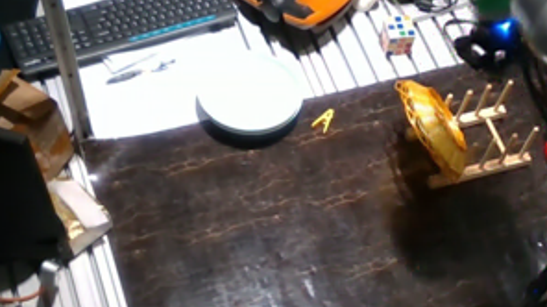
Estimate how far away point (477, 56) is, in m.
1.283
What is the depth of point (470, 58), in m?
1.260
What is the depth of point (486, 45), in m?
1.239
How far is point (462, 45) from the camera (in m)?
1.246
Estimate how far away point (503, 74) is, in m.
1.301
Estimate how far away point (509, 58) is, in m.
1.260
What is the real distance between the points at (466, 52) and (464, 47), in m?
0.009
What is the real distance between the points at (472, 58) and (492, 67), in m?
0.042
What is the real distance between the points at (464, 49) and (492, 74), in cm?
7.9
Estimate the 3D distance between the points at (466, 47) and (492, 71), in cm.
6.8
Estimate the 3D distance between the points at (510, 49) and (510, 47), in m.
0.006
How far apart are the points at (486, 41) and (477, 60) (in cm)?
4.2
